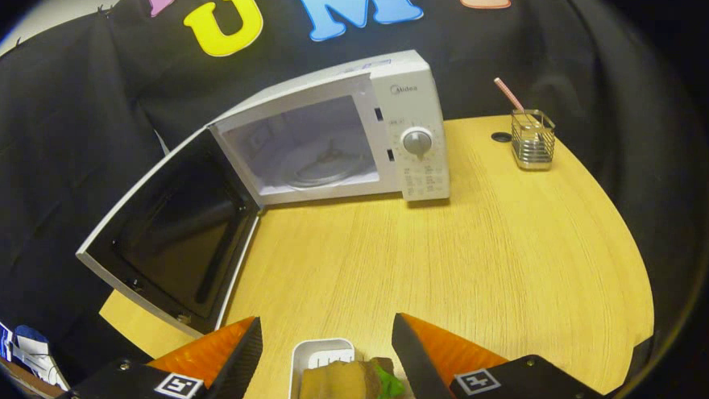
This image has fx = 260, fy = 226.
Let me know the depth of the round dial at 418,142.
Roughly 13.7 in.
Let me know the depth of the small white rectangular tray at 313,360.
Roughly 9.1 in.
Let me know the depth of the pink straw at 507,93.
Roughly 17.2 in.
Let me know the depth of the small dark disc at 501,136.
Roughly 22.1 in.
Let me know the depth of the spot at 424,372.
Roughly 3.2 in.
Let me know the depth of the spot at 441,349.
Roughly 3.7 in.
distance from camera to the spot at 384,223?
Roughly 16.5 in.
Is the spot at 501,361 located more distant from the camera compared to the spot at 520,65?
No.
